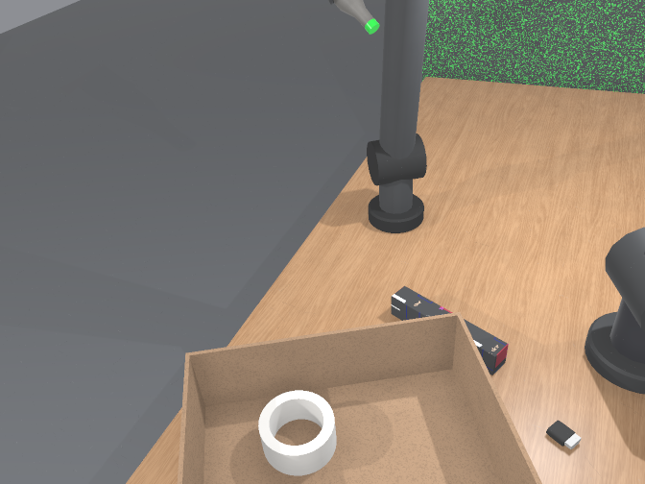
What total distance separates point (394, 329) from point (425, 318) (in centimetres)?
4.7

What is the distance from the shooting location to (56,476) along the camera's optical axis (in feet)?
4.907

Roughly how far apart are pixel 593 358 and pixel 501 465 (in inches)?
10.10

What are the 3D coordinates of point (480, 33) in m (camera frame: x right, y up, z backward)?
(0.458, 0.607, -1.705)

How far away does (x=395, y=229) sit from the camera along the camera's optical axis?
119.9 cm

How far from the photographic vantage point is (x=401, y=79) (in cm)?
99.4

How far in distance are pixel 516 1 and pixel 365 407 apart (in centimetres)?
126.8

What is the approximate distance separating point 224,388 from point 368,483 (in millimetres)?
251

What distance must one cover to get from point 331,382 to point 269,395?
0.098 meters

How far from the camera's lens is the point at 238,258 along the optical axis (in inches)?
85.56

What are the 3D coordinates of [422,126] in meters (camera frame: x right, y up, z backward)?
(0.271, 0.313, -1.581)

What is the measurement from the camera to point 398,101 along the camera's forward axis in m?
1.027

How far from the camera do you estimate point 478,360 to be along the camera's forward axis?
77.7 cm

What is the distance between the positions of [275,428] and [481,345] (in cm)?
33.5

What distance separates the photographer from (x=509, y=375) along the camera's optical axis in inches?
35.53

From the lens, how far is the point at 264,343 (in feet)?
2.712

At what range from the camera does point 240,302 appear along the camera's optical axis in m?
1.978

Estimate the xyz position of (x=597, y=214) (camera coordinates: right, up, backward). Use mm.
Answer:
(561, 56, -1209)
